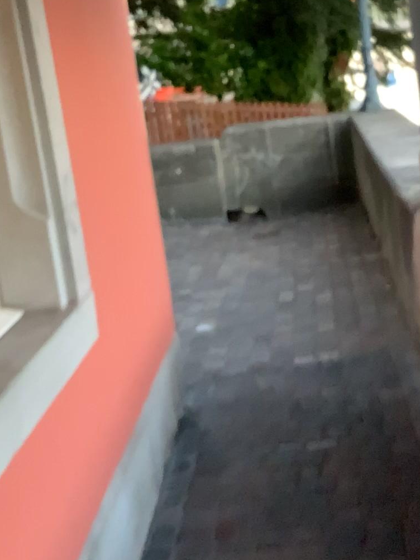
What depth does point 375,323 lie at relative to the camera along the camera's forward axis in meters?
4.42

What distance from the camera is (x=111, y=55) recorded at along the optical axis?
9.10 ft

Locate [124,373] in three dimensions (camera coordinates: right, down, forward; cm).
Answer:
(-27, 29, 291)

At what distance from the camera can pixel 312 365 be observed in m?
3.97

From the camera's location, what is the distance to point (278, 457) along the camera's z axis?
3157 millimetres

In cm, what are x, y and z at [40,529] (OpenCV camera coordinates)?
(-35, 52, 199)

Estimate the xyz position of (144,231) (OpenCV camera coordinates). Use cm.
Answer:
(-24, -18, 339)

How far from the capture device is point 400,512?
8.90 feet

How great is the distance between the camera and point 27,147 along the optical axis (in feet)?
7.50

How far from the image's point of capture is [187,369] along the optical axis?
4.13 meters

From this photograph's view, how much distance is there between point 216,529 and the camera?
2776 millimetres

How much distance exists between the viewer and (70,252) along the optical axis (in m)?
2.46
